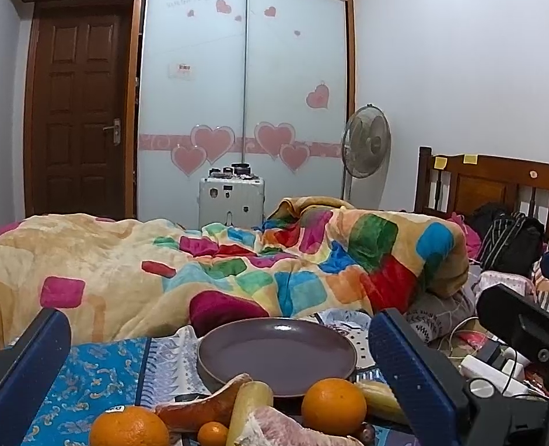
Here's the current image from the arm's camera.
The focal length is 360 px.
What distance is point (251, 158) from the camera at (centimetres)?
232.4

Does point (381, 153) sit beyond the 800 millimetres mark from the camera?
yes

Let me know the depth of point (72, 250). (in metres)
0.761

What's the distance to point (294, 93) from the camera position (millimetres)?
2331

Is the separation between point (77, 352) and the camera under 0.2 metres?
no

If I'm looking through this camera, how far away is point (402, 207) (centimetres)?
205.7

